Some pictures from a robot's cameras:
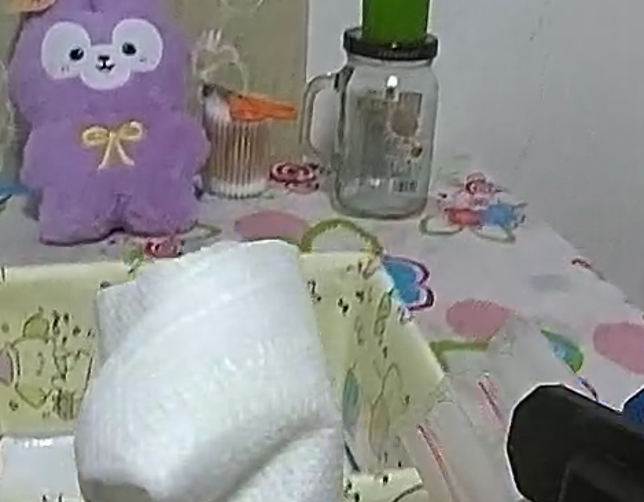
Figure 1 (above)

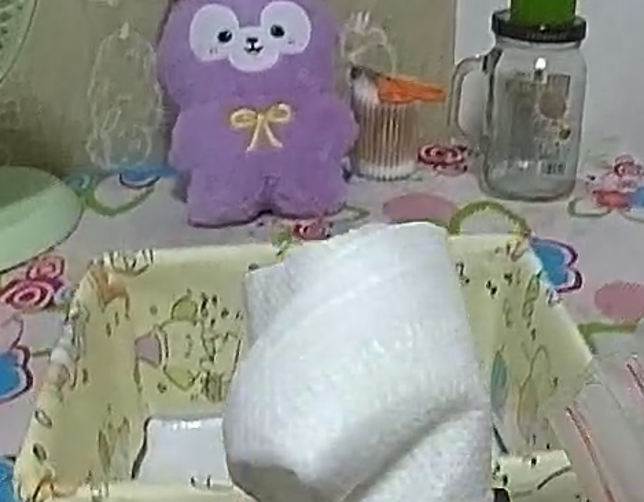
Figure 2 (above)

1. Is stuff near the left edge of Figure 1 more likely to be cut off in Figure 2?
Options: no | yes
no
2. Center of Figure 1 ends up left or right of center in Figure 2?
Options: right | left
right
